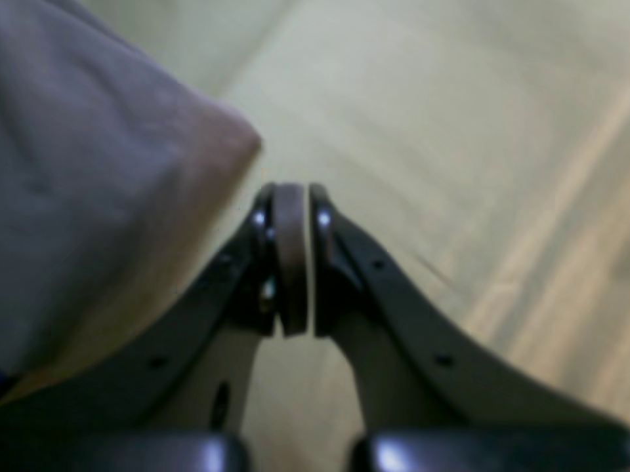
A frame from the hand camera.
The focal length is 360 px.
From where this photo was taken, how far away is the surface at (592, 215) (millimetres)? A rough figure will do.
253 mm.
From where this photo was taken, how far away is the surface at (515, 358) (millimetres)? A rough figure will do.
232 mm.
From where this photo was taken, how far away is the surface at (381, 202) (millimetres)? A rough figure will do.
237 mm.
From where this photo was taken, how far away is the surface at (401, 352) (millimetres)? A rough figure will do.
61 mm.
From where this photo was taken, how far away is the surface at (450, 198) (millimetres)? A rough figure will do.
243 mm.
From where this photo was taken, how far away is the surface at (210, 215) (millimetres)? A rough figure will do.
222 mm.
What distance separates the surface at (184, 282) from the camera (millimetres)? A rough figure will do.
213 mm.
